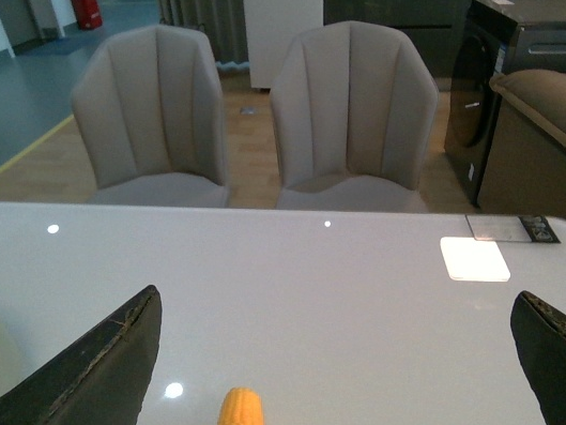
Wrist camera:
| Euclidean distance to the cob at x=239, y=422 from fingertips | 33 cm. |
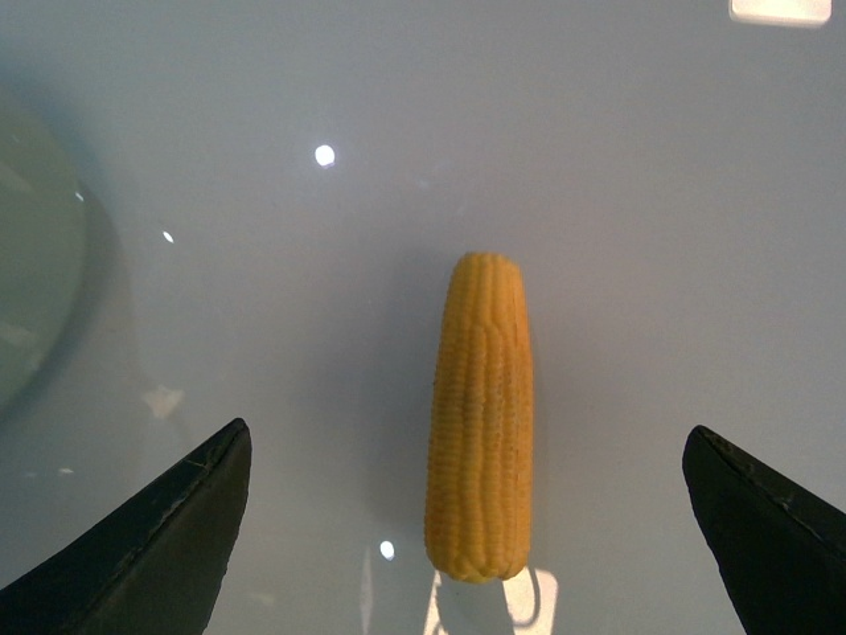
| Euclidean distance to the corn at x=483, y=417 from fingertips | 14 cm. |
